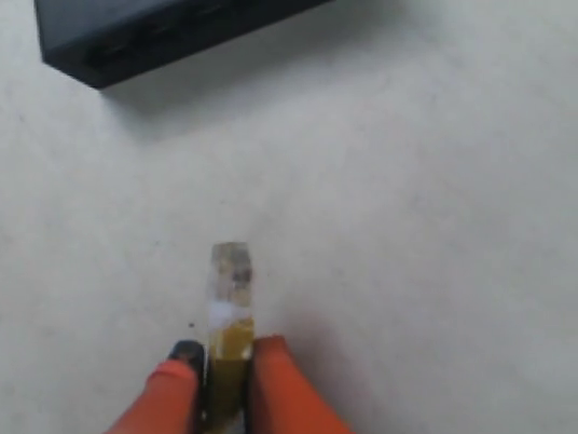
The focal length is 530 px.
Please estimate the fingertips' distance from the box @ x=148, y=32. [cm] 8.7 centimetres.
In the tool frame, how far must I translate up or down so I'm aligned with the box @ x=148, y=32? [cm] Up: 7.3 centimetres.
